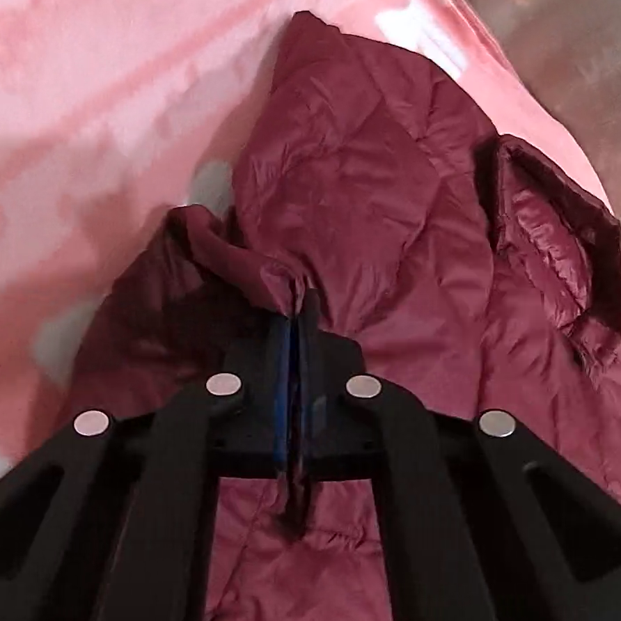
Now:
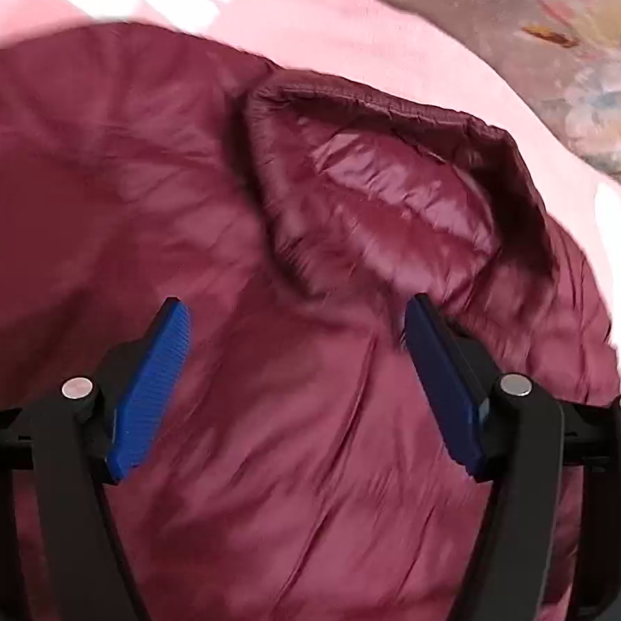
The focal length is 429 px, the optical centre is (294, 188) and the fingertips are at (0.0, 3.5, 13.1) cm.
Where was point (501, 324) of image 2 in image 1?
[589, 354]
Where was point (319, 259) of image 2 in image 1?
[517, 262]
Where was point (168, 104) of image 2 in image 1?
[455, 128]
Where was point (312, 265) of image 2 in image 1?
[515, 264]
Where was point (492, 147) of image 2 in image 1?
[607, 230]
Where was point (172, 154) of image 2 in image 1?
[451, 163]
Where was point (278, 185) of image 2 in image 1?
[506, 207]
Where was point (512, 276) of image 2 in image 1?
[597, 326]
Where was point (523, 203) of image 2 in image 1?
[614, 277]
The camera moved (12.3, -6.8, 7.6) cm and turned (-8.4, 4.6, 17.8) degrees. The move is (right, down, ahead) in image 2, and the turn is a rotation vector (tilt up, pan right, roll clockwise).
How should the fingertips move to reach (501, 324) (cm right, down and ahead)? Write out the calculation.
Match in image 1: (589, 354)
Lens distortion: significant, but it mostly cancels in the depth
Corrected for the turn = (589, 354) rotated by (8.4, -4.6, -17.8) degrees = (558, 196)
Shift in y = 196 - 324 = -128 px
Pixels from centre = 196 - 188 = 8 px
Depth = (focal length * move down - pixels from centre * move ahead) / shift = (429 * (-6.8) - 8 * 7.6) / (-128) = (-2917.2 - 60.8) / (-128) = -2978 / (-128) = 23.3 cm
Right of the camera ≈ 12.8 cm
Down from the camera ≈ 8.4 cm
From the fingertips = (right, down, depth) - fingertips = (12.8, 8.4, 23.3) - (0.0, 3.5, 13.1) = (12.8, 4.9, 10.2) cm
Between the fingers? no
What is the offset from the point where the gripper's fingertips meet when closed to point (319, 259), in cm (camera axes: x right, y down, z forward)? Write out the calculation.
Match in image 1: (517, 262)
Lens distortion: too large to triangulate
Depth by eye ≈ 20.5 cm
Right of the camera = (x - centre x) * depth / focal length = (319 - 294) * 20.5 / 429 = 1.2 cm
Down from the camera = (y - centre y) * depth / focal length = (259 - 188) * 20.5 / 429 = 3.4 cm
From the fingertips = (right, down, depth) - fingertips = (1.2, 3.4, 20.5) - (0.0, 3.5, 13.1) = (1.2, -0.1, 7.4) cm
Between the fingers? no
